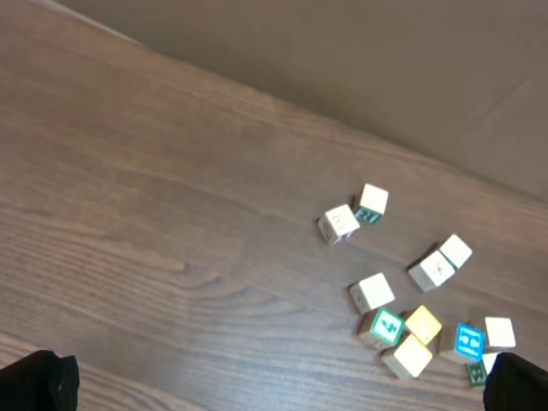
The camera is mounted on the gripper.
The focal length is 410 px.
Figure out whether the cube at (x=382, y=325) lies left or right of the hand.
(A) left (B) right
(B)
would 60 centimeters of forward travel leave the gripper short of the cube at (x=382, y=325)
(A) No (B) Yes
(A)
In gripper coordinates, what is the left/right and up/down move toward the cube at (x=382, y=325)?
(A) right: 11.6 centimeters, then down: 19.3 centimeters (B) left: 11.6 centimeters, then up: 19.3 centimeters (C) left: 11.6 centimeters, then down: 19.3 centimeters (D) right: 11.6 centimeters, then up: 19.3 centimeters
(A)
